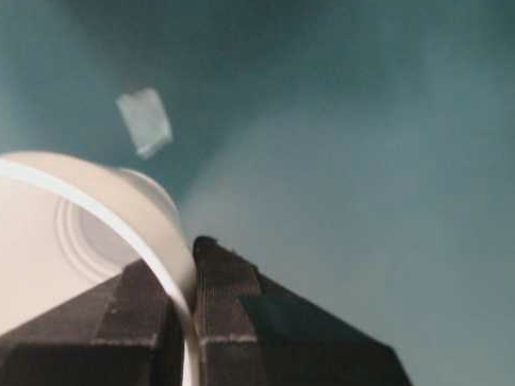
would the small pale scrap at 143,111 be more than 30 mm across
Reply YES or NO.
NO
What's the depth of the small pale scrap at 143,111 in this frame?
20.5 cm
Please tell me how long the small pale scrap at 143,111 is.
1.8 cm
